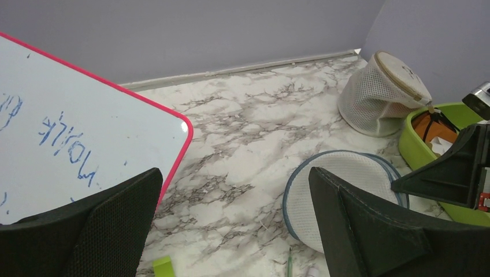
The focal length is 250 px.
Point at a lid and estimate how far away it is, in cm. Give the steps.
Location: (397, 70)
Opposite edges: (378, 51), (428, 101)
Apparent size = √((428 − 378)² + (101 − 51)²) = 71 px
True size ≈ 14.9 cm
Depth = focal length × true size ÷ apparent size = 250 × 14.9 ÷ 71 = 52.5 cm
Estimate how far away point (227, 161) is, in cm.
50.2
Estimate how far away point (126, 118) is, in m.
0.327
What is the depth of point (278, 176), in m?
0.496
